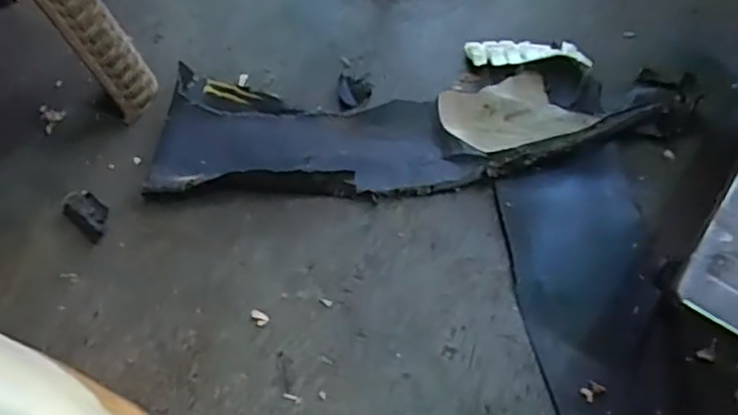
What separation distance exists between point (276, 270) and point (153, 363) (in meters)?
0.13

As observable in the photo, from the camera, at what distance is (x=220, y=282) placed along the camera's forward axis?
0.61m

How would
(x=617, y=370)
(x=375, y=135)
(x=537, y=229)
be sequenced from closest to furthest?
(x=617, y=370) < (x=537, y=229) < (x=375, y=135)

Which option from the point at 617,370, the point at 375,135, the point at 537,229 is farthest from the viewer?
the point at 375,135

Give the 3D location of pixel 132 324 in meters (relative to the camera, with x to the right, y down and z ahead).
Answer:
(-0.213, 0.106, 0.596)

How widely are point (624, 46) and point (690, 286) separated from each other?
0.46 meters

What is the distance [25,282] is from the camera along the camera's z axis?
0.62m

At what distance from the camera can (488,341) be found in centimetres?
56.8

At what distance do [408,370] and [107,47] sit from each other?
420 mm

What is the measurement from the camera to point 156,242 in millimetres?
635

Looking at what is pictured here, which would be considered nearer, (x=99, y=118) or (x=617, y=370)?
(x=617, y=370)

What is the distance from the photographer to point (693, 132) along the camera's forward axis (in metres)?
0.64

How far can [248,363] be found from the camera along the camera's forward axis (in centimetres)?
57.2

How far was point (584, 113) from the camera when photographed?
0.66 metres

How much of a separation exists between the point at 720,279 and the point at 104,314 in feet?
1.63

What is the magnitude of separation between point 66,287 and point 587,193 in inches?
19.27

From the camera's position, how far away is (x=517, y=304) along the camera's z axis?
583 millimetres

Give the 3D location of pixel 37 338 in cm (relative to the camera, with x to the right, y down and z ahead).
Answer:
(-29.4, 11.7, 58.7)

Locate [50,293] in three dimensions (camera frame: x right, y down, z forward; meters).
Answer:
(-0.293, 0.079, 0.610)

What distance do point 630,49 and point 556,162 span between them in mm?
176

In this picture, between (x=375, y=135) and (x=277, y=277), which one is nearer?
(x=277, y=277)

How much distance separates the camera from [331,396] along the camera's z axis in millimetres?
554

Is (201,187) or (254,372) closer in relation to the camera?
(254,372)
